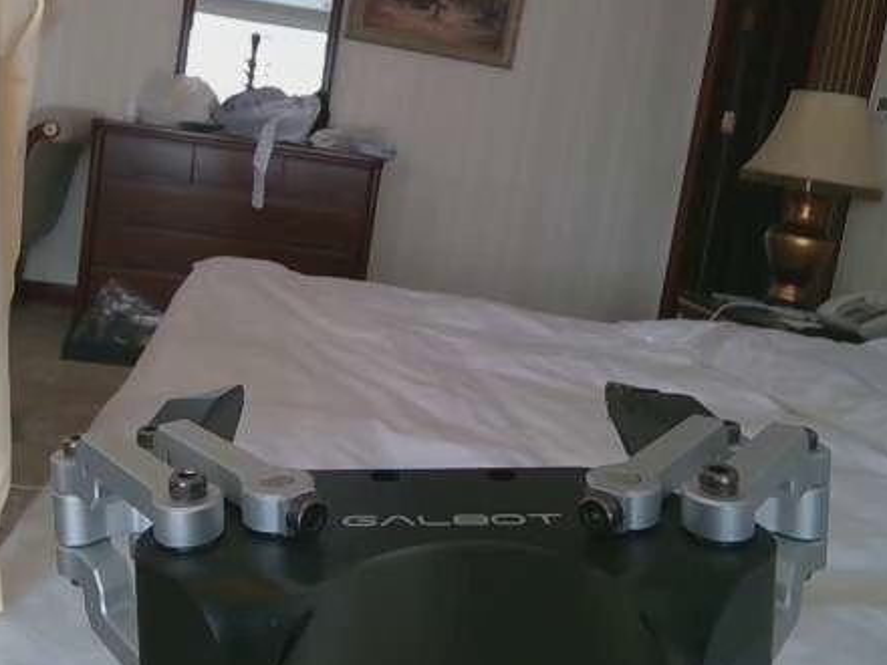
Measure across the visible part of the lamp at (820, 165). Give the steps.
Physical size: about 57.0 cm
Edge pixels: (766, 250), (863, 100)
Size in the image = sqrt((863 - 766)^2 + (250 - 100)^2) = 179 px
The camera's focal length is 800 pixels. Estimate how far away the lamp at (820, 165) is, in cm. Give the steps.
Distance = focal length * physical size / size in the image = 800 * 57.0 / 179 = 254.7 cm
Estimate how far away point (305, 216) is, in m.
3.28
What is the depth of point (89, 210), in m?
3.16
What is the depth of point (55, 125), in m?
2.85
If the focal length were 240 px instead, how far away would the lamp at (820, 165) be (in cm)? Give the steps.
Distance = focal length * physical size / size in the image = 240 * 57.0 / 179 = 76.4 cm
